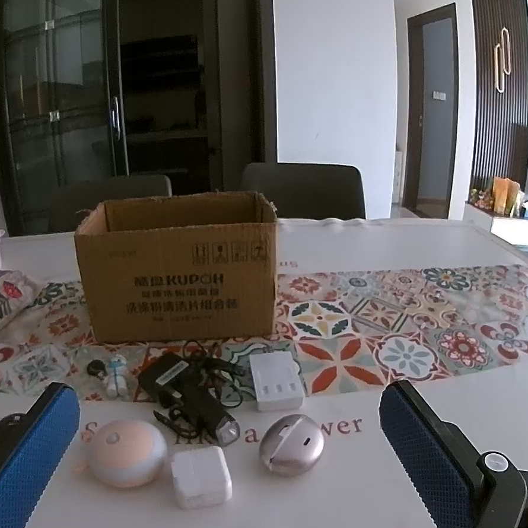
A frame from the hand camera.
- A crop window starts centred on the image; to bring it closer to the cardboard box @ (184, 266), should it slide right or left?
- Left.
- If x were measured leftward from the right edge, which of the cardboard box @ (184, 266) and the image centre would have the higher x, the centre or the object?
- The object.
